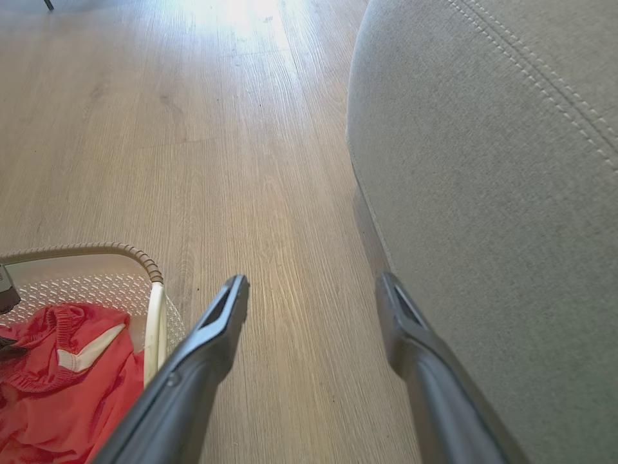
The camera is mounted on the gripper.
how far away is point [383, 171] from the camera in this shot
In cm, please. In camera coordinates, point [383, 171] has a depth of 31.2 cm.
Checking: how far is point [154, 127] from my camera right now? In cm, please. Along the camera's viewing axis, point [154, 127] is 65.2 cm out.
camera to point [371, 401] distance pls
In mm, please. From the lens, point [371, 401] is about 373 mm away.
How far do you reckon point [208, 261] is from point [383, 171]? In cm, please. Measured point to point, point [208, 261] and point [383, 171] are 30.1 cm apart.
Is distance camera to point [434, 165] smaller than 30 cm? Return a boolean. true
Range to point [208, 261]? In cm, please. Looking through the camera, point [208, 261] is about 48.4 cm away.
